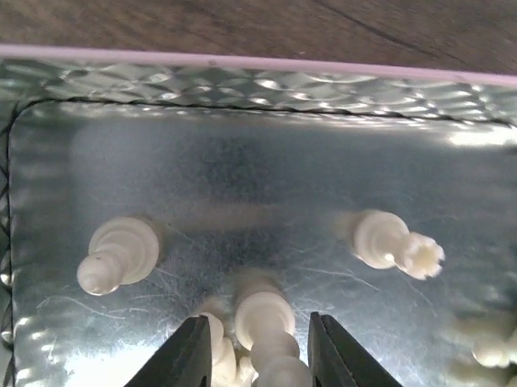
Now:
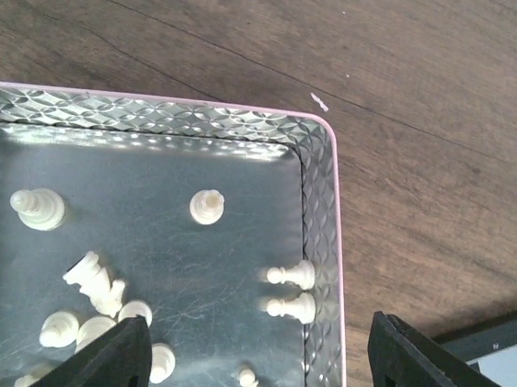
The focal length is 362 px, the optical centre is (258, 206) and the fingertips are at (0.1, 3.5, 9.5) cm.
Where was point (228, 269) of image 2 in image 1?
[406, 333]
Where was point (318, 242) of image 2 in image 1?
out of view
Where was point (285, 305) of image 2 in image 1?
out of view
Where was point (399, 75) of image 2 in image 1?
out of view
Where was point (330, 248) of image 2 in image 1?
out of view
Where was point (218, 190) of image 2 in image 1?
[398, 213]
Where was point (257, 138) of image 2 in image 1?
[467, 116]
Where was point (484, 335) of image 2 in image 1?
out of view
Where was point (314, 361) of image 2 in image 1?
out of view
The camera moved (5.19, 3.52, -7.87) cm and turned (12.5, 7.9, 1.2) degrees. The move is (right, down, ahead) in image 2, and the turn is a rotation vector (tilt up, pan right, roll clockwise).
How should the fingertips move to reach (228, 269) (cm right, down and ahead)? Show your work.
Match in image 1: (406, 333)
Lens distortion: small
Corrected for the turn = (406, 333) rotated by (-12.5, -7.9, -1.2) degrees = (366, 419)
Disparity in y = 419 - 269 = 150 px
Pixels from centre = 419 - 206 = 213 px
Depth = (focal length · move down - pixels from centre · move ahead) / disparity = (362 · 3.52 - 213 · (-7.87)) / 150 = (1274.24 - (-1676.31)) / 150 = 2950.55 / 150 = 19.7 cm
Right of the camera = (x - centre x) · depth / focal length = (228 - 258) · 19.7 / 362 = -1.6 cm
Down from the camera = (y - centre y) · depth / focal length = (269 - 206) · 19.7 / 362 = 3.4 cm
From the fingertips = (right, down, depth) - fingertips = (-1.6, 3.4, 19.7) - (0.1, 3.5, 9.5) = (-1.7, -0.1, 10.2) cm
If I closed now, would that point be between the fingertips? no
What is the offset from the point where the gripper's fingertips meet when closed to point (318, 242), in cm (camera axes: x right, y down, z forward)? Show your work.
Match in image 1: out of view, so can't triangulate
Estimated depth ≈ 18.8 cm
Right of the camera = (x - centre x) · depth / focal length = (318 - 258) · 18.8 / 362 = 3.1 cm
Down from the camera = (y - centre y) · depth / focal length = (242 - 206) · 18.8 / 362 = 1.9 cm
From the fingertips = (right, down, depth) - fingertips = (3.1, 1.9, 18.8) - (0.1, 3.5, 9.5) = (3.0, -1.6, 9.3) cm
If I closed now, would that point be between the fingertips? no
